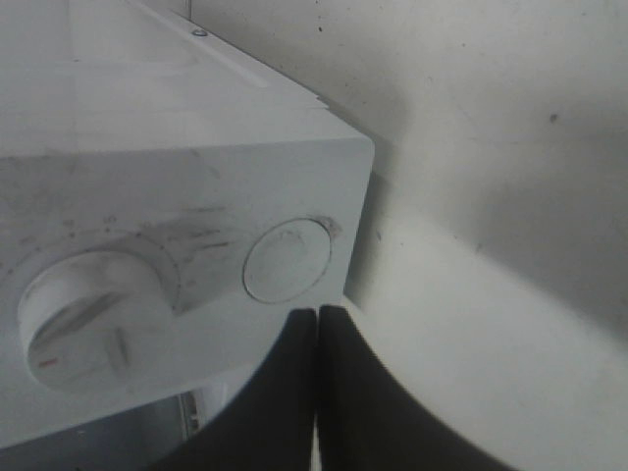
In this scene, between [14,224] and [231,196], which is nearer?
[14,224]

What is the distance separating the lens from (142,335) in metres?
0.132

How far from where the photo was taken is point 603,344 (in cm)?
13.0

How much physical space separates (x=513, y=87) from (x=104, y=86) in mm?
128

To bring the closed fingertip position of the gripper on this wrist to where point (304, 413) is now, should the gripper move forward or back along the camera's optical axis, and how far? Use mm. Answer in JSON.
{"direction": "back", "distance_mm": 44}

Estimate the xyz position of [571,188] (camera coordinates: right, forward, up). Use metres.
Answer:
(0.068, 0.131, 0.007)

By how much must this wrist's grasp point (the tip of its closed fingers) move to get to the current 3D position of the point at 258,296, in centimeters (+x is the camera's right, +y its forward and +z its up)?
(-2.0, 5.1, 0.3)

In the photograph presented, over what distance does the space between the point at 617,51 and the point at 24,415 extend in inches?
7.39

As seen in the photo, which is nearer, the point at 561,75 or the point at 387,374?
the point at 387,374

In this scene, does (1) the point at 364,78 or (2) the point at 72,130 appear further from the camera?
(1) the point at 364,78

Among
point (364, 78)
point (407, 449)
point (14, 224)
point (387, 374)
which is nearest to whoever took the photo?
point (407, 449)

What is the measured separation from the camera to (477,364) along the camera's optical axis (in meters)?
0.167

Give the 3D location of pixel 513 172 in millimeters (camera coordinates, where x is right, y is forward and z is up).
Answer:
(59, 145, 13)

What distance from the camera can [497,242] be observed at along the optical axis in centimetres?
15.4

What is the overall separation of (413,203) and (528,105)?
0.056 metres

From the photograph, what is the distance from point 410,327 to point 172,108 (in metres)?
0.119

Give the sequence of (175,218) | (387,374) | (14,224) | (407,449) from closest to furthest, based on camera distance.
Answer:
(407,449) < (387,374) < (14,224) < (175,218)

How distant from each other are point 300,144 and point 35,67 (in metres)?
0.097

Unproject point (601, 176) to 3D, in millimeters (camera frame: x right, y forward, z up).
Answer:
(72, 125, 10)

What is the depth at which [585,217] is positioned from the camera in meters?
0.129

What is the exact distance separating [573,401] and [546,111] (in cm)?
8.1

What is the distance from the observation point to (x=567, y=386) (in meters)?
0.140

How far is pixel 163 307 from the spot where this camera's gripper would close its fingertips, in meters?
0.043

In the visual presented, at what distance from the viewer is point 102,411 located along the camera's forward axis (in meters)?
0.162

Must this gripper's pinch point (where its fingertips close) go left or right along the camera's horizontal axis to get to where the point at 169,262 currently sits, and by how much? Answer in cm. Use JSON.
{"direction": "left", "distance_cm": 4.3}

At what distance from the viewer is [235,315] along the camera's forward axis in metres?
0.171

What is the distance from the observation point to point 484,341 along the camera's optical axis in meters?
0.163
